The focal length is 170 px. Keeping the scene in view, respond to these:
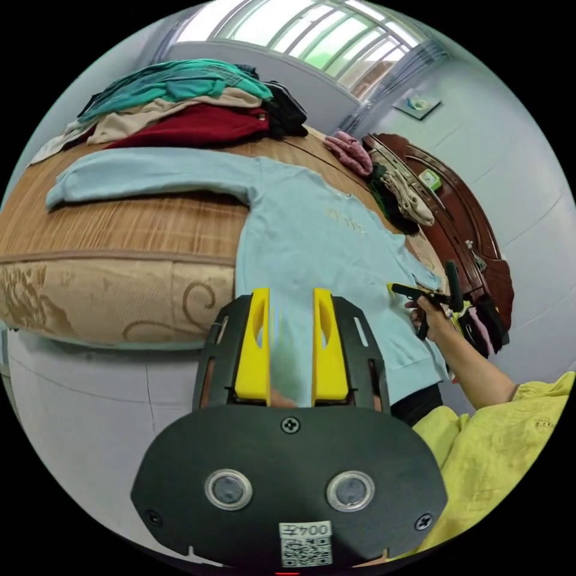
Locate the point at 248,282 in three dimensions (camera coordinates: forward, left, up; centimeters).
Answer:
(28.5, 7.0, 1.8)

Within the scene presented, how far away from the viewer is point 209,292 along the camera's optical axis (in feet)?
0.89

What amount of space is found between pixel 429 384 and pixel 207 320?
0.63 meters

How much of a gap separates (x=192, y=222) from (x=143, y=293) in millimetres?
163

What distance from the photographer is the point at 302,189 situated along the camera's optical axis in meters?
0.54

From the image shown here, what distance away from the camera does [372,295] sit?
1.562ft

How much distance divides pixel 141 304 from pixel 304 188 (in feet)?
1.97

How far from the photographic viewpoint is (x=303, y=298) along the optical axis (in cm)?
33.8

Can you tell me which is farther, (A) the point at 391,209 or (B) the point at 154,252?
(A) the point at 391,209

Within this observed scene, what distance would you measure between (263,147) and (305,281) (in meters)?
0.69

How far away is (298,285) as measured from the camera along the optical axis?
0.34 m

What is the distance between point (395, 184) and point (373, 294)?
1025mm

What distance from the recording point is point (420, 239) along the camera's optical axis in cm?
109.1

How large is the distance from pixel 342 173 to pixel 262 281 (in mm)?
1075

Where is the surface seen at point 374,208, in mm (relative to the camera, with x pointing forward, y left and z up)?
(943, -554, 551)

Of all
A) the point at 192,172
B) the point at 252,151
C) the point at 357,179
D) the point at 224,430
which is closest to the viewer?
the point at 224,430

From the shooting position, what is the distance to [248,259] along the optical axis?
297 mm

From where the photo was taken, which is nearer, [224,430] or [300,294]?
[224,430]

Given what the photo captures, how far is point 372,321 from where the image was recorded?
1.457 feet

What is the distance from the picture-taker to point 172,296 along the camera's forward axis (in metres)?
0.24

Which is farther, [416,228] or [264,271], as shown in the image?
[416,228]

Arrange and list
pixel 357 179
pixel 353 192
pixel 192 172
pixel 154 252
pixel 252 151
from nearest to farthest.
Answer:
pixel 154 252 → pixel 192 172 → pixel 252 151 → pixel 353 192 → pixel 357 179

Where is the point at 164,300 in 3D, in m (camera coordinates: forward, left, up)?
(0.234, 0.206, -0.011)
